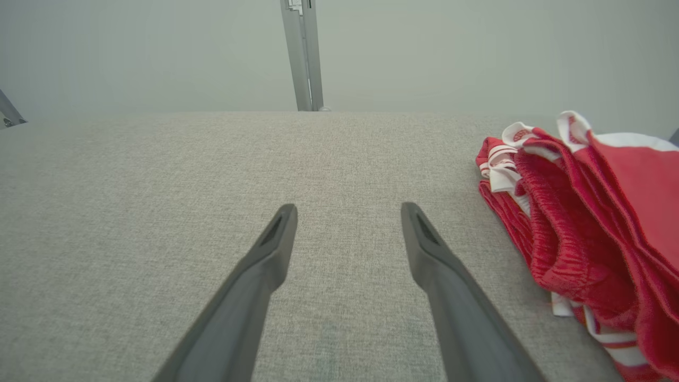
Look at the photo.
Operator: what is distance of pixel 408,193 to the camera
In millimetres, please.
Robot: 231 millimeters
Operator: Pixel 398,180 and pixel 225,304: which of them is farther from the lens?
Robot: pixel 398,180
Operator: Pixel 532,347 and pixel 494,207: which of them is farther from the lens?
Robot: pixel 494,207
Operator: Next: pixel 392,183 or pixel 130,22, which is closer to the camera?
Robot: pixel 392,183
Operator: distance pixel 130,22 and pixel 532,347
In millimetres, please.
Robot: 905 millimeters
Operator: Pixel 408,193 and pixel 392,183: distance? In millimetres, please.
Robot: 18 millimeters
